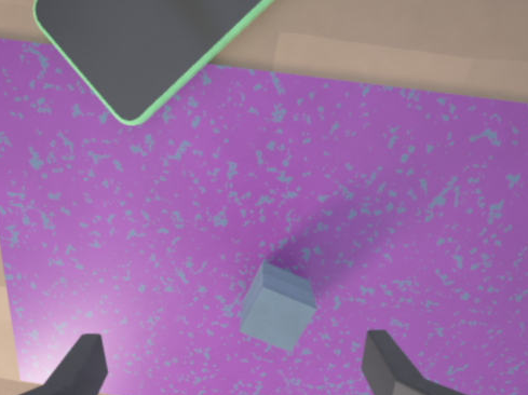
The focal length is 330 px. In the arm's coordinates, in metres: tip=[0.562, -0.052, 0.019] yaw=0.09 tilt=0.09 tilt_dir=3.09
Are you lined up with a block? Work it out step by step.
Block: at (276, 307)
Where the gripper would land: (244, 272)
Offset right in the image ~ 0.019 m
Offset up in the image ~ -0.004 m
Image right, in the arm's axes = (cos(yaw), sin(yaw)) = (cos(0.09), sin(0.09)) = (0.996, 0.090)
Image up, in the arm's axes = (-sin(yaw), cos(yaw)) = (-0.090, 0.996)
Move = offset right * image right + offset up * image up = 0.019 * (0.996, 0.090) + (-0.004) * (-0.090, 0.996) = (0.019, -0.002) m
New position = tip + move = (0.562, -0.052) + (0.019, -0.002) = (0.581, -0.054) m
Length of the move = sqrt(0.019**2 + (-0.002)**2) = 0.019 m
Lined up (within 0.02 m)? 0.019 < 0.02, so yes
